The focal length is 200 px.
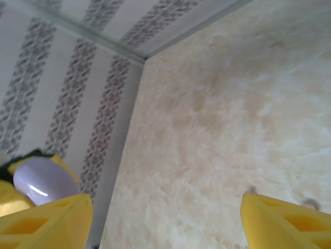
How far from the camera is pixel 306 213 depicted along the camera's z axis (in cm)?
7.1

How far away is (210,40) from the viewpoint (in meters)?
0.461

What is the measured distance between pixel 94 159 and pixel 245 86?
58.1cm

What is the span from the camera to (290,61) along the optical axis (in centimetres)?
29.1

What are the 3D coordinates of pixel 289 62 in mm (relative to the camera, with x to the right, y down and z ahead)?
(180, -93, 291)

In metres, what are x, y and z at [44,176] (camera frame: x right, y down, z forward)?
(-0.072, 0.029, 0.120)

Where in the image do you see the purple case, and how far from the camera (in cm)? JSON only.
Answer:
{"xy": [44, 180], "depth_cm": 11.9}

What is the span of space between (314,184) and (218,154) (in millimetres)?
148

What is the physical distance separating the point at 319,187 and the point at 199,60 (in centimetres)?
34.9

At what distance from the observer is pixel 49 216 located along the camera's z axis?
7.1 cm

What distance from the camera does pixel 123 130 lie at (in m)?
0.788

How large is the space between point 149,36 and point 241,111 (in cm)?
45.5

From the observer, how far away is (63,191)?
12.1 centimetres

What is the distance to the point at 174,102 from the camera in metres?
0.521

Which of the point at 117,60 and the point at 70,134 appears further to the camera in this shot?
the point at 117,60

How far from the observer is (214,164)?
359 mm

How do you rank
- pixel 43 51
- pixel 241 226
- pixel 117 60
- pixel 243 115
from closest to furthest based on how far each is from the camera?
1. pixel 241 226
2. pixel 243 115
3. pixel 43 51
4. pixel 117 60

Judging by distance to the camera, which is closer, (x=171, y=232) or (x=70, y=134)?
(x=171, y=232)
